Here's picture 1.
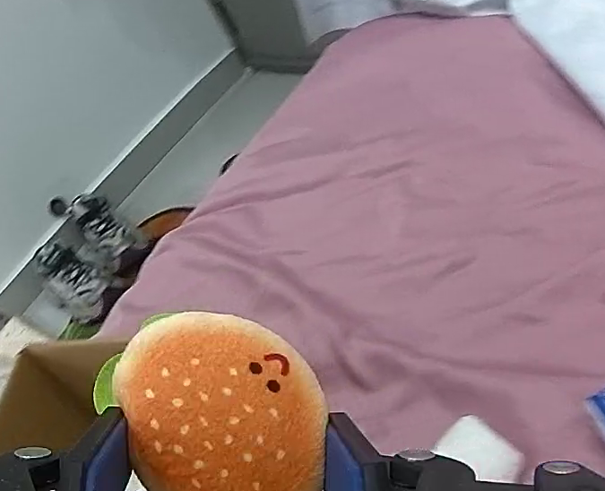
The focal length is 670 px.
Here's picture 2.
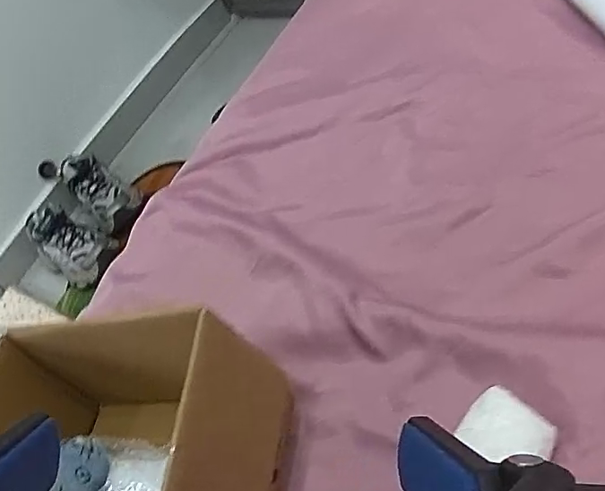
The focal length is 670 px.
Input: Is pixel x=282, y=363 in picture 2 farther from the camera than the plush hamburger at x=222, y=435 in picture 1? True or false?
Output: True
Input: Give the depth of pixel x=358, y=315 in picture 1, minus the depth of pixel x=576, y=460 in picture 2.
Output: 16.0 cm
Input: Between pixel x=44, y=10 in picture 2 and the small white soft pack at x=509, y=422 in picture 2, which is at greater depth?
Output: Pixel x=44, y=10 in picture 2
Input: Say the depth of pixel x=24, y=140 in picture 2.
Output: 136.8 cm
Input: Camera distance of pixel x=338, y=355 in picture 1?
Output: 40.7 cm
